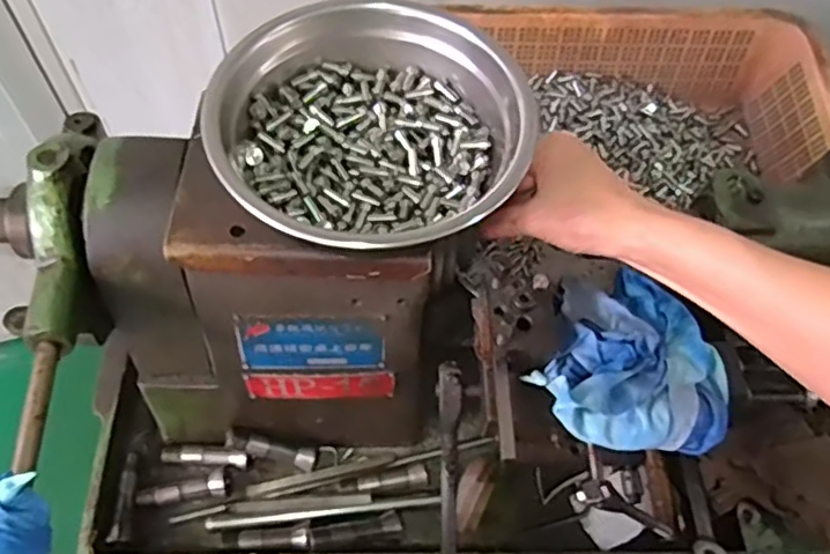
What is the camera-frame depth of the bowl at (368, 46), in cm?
39.0
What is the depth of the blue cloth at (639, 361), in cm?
42.4
